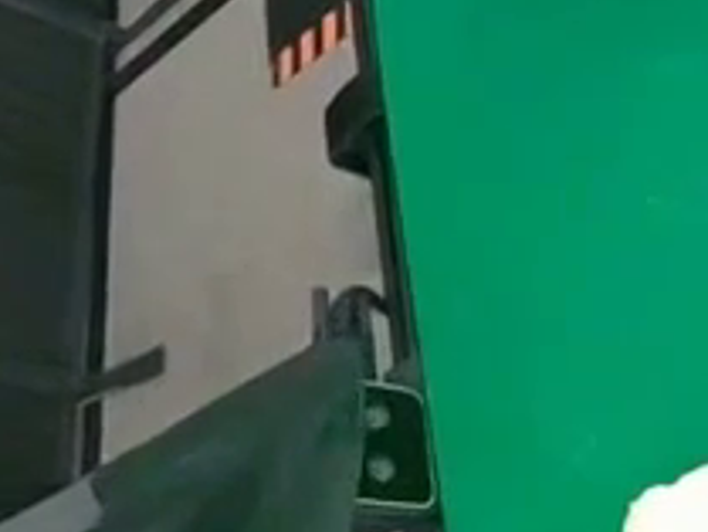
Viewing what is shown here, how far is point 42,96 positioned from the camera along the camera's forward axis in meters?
2.554

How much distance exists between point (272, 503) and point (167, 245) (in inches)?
88.80

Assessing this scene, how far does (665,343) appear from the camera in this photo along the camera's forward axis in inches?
12.70

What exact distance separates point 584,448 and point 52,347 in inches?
83.17

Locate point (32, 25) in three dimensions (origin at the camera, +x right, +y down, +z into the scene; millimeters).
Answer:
(-703, -544, 2619)

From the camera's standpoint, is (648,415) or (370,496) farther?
(370,496)

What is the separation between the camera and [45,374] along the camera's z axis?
7.544ft

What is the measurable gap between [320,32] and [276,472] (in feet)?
6.706

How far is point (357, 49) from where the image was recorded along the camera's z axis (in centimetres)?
49.3

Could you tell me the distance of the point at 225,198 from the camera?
219.8cm

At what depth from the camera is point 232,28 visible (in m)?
2.355

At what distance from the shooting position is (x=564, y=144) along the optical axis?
0.375 m

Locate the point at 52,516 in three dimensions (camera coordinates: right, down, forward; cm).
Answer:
(-1.8, 1.6, 7.5)

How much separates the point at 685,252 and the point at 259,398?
25.6 centimetres

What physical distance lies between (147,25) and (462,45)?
2.356m

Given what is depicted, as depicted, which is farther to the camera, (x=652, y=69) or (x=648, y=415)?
(x=652, y=69)

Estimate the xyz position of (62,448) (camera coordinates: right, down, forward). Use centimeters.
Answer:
(-54.2, 34.8, 228.1)

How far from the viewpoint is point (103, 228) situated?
99.19 inches

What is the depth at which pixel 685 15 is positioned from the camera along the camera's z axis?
34.7 cm

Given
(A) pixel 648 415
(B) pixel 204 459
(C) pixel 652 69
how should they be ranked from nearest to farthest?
(B) pixel 204 459 < (A) pixel 648 415 < (C) pixel 652 69

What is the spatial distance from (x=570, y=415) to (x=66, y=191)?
226.4 centimetres

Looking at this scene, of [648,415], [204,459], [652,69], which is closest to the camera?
[204,459]

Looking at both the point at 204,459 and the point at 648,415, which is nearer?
the point at 204,459
